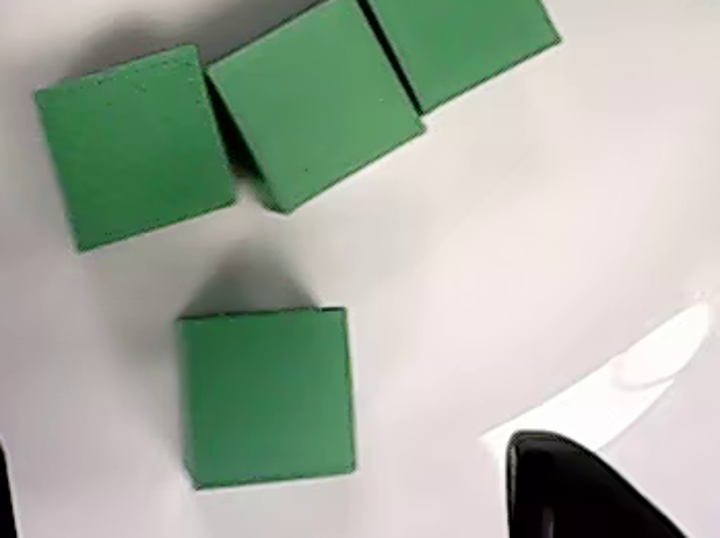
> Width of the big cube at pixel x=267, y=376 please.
0.9 inches.
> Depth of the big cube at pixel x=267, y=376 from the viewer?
6.1 inches.
